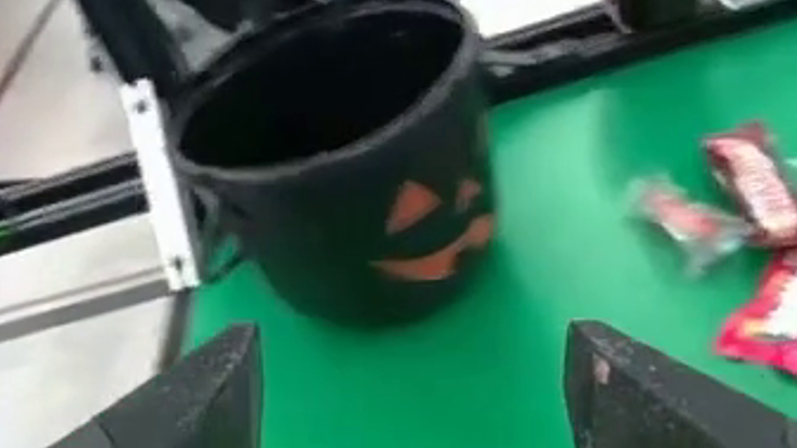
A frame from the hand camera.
In the gripper's forward direction, the gap from the tips to the black bucket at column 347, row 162 measures 0.227 meters.
